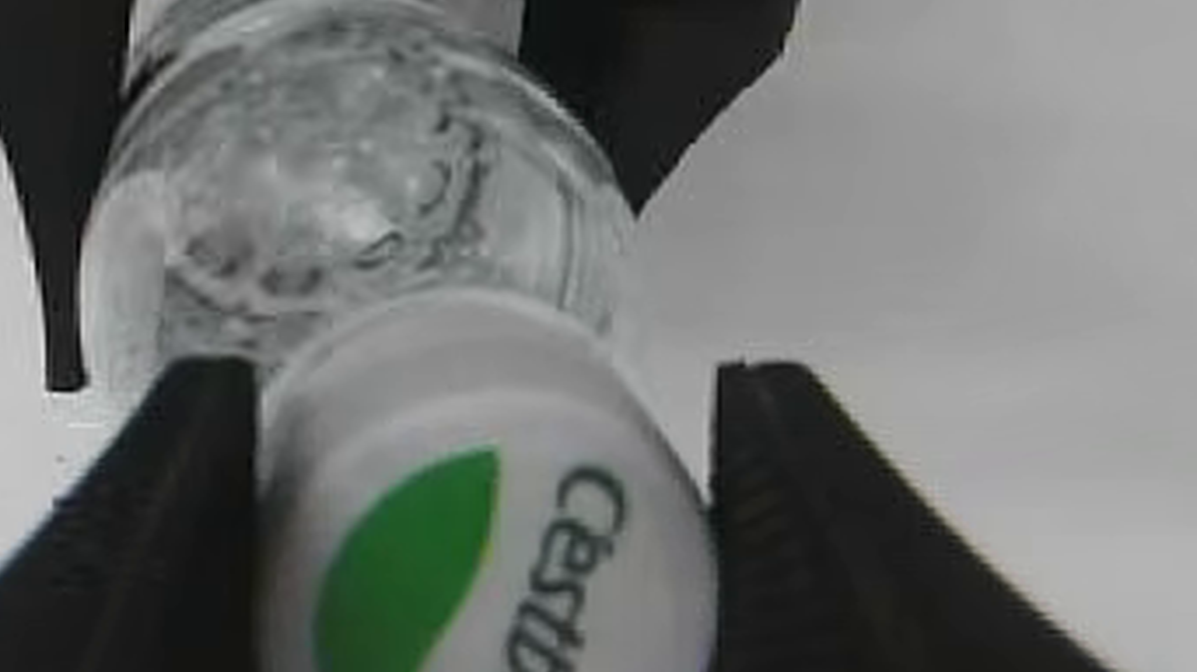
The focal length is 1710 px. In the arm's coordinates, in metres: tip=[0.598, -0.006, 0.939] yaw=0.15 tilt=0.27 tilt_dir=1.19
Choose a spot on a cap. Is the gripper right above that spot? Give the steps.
Cap: pixel (474, 579)
Going straight down, the gripper lands at: (492, 495)
Offset right in the image ≈ -0.004 m
Offset up in the image ≈ 0.003 m
Image right, in the arm's axes = (cos(yaw), sin(yaw)) = (cos(0.15), sin(0.15)) = (0.989, 0.149)
Image up, in the arm's axes = (-sin(yaw), cos(yaw)) = (-0.149, 0.989)
Move = offset right × image right + offset up × image up = -0.004 × (0.989, 0.149) + 0.003 × (-0.149, 0.989) = (-0.004, 0.002) m
Goal = tip + move = (0.598, -0.006) + (-0.004, 0.002) = (0.594, -0.004) m
Length of the move = √((-0.004)² + 0.002²) = 0.004 m
Lined up (within 0.02 m)? 0.004 < 0.02, so yes
